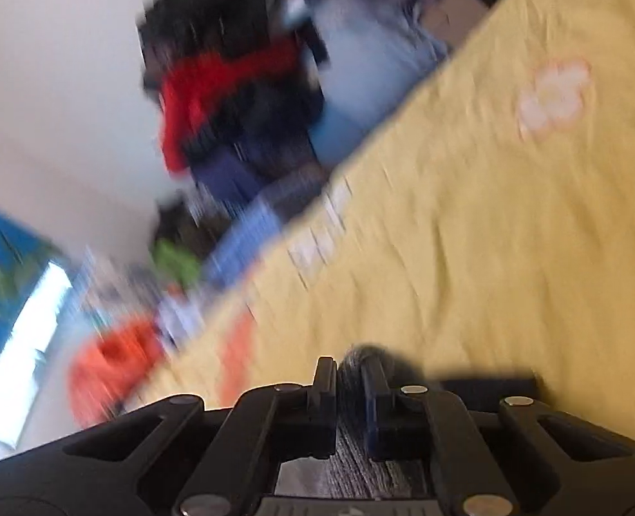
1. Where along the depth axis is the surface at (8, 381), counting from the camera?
199.3 cm
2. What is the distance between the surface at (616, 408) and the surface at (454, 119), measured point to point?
26.7 cm
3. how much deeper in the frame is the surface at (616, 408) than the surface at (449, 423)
6.6 cm
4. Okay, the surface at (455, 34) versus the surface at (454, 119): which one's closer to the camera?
The surface at (454, 119)
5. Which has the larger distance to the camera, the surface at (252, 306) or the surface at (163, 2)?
The surface at (163, 2)
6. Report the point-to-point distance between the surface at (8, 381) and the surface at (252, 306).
210.9 cm
